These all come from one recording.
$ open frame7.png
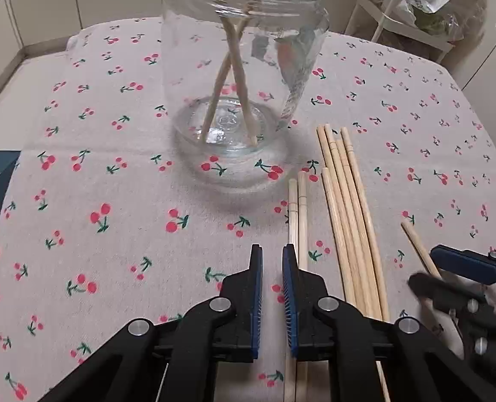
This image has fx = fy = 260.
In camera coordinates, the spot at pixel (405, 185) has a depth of 7.1 inches.
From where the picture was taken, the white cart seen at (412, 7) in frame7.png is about 20.5 inches away.
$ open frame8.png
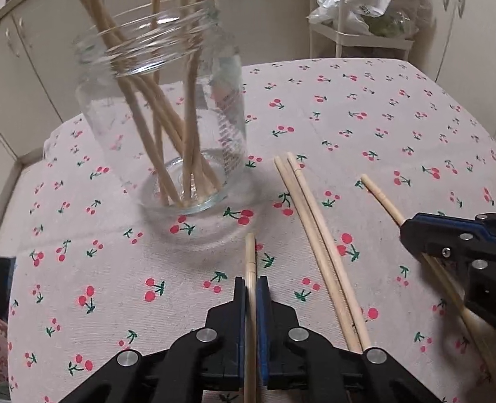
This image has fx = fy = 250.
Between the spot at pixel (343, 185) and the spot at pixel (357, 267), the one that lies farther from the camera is the spot at pixel (343, 185).
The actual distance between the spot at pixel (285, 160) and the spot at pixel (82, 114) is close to 10.4 inches.
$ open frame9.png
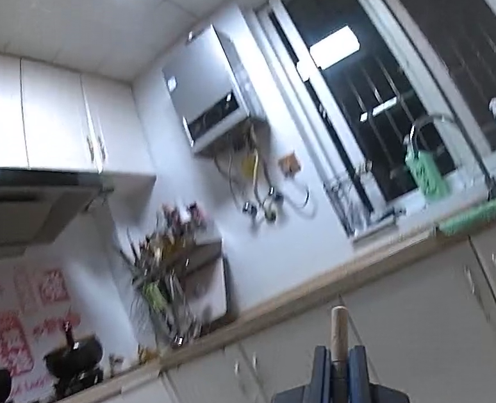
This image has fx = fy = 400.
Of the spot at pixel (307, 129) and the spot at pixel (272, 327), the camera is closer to the spot at pixel (272, 327).
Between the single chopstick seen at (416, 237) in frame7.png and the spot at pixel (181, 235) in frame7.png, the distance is 6.3 inches.
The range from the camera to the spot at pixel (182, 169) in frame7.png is 6.3 inches.
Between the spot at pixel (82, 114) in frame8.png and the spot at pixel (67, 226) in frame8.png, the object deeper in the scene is the spot at pixel (82, 114) in frame8.png.
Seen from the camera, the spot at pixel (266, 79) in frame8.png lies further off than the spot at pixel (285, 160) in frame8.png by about 3.0 inches.
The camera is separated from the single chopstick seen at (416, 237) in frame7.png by 6.3 inches.
